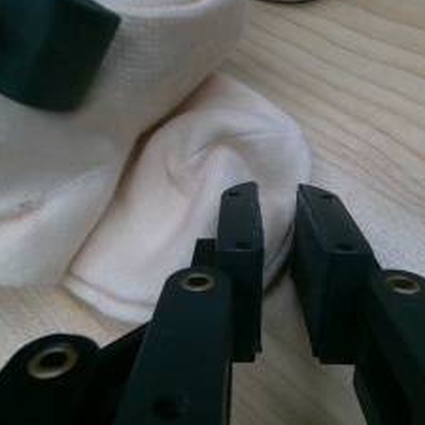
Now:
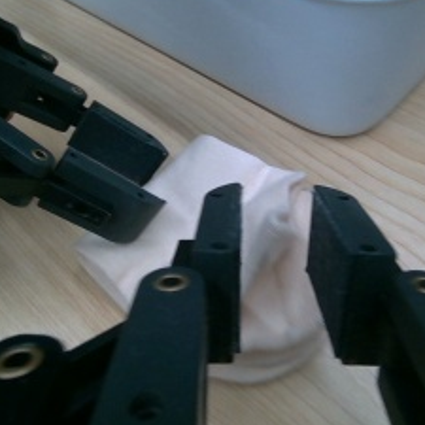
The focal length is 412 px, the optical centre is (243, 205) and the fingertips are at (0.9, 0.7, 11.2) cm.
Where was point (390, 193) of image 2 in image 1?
[366, 66]
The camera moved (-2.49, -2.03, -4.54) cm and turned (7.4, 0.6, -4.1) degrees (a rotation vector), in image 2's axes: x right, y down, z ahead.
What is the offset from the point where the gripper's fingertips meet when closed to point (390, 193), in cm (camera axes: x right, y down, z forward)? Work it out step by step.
Match in image 1: (366, 66)
Lens distortion: small
Without the rotation = (366, 66) rotated by (-7.4, -0.6, 4.1) degrees = (365, 132)
Shift in y = 132 − 193 = -61 px
Pixels from centre = 132 − 205 = -73 px
Depth = (focal length × move down − pixels from centre × move ahead) / shift = (412 × (-2.03) − (-73) × (-4.54)) / (-61) = (-836.36 − 331.42) / (-61) = -1167.78 / (-61) = 19.1 cm
Right of the camera = (x − centre x) × depth / focal length = (390 − 243) × 19.1 / 412 = 6.8 cm
Down from the camera = (y − centre y) × depth / focal length = (193 − 205) × 19.1 / 412 = -0.6 cm
From the fingertips = (right, down, depth) − fingertips = (6.8, -0.6, 19.1) − (0.9, 0.7, 11.2) = (5.9, -1.3, 7.9) cm
Between the fingers? no
